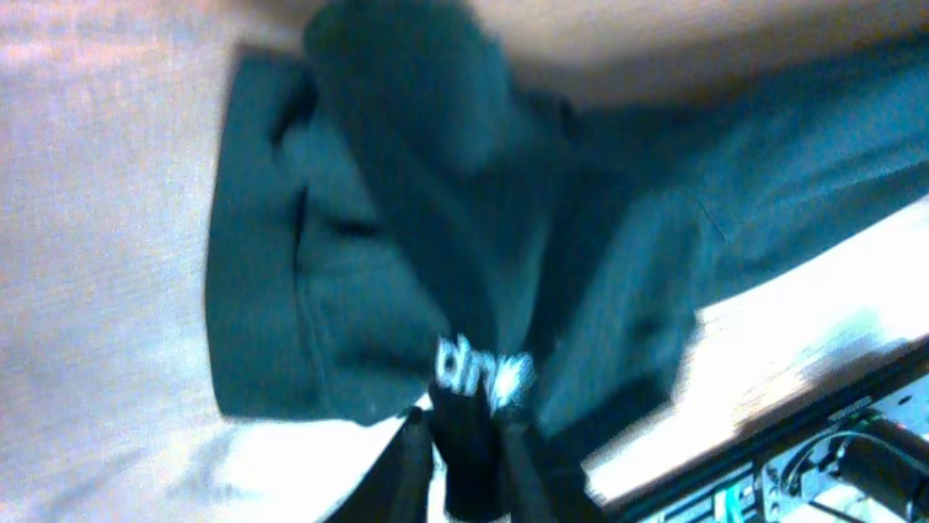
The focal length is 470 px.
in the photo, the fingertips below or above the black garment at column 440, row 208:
below
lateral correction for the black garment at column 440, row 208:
left: 1.4 centimetres
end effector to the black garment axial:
16.5 centimetres
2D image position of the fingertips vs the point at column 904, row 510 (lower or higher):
higher
